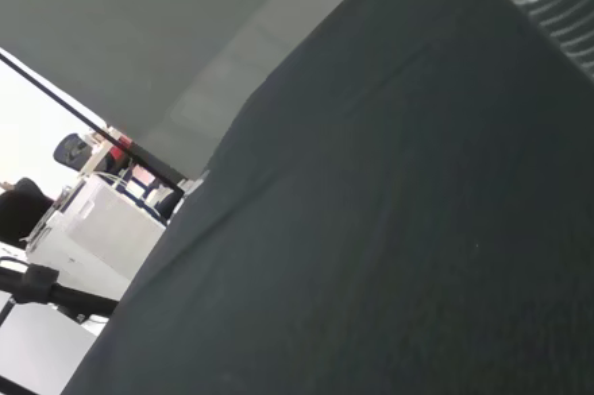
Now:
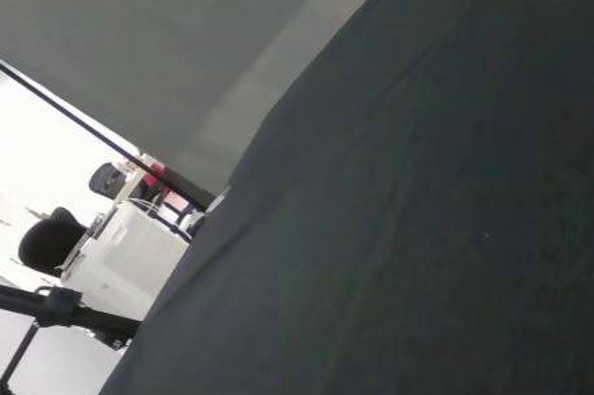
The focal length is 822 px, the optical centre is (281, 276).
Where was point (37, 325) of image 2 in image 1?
[13, 301]
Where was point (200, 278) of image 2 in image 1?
[181, 262]
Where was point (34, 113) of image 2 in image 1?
out of view
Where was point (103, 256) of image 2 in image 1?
[69, 230]
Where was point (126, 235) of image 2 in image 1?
[93, 209]
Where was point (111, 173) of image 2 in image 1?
[76, 144]
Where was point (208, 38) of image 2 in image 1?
[184, 15]
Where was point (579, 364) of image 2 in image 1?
[564, 375]
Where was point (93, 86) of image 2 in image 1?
[65, 58]
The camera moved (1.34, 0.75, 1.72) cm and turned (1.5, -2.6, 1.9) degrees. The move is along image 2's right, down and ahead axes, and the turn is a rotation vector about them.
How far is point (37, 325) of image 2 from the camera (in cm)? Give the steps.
Match in image 1: (13, 301)
Lens distortion: small
Without the rotation = (13, 301) rotated by (-1.5, 2.6, -1.9) degrees = (55, 330)
Disparity in x = 55 - 37 = 18 px
Pixels from centre = 55 - 281 = -226 px
Depth = (focal length · move right - pixels from centre · move ahead) / disparity = (822 · 1.34 - (-226) · 1.72) / 18 = (1101.48 - (-388.72)) / 18 = 1490.2 / 18 = 82.8 cm
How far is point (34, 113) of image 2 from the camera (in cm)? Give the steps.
Match in image 1: out of view, so can't triangulate
Estimated depth ≈ 711.7 cm
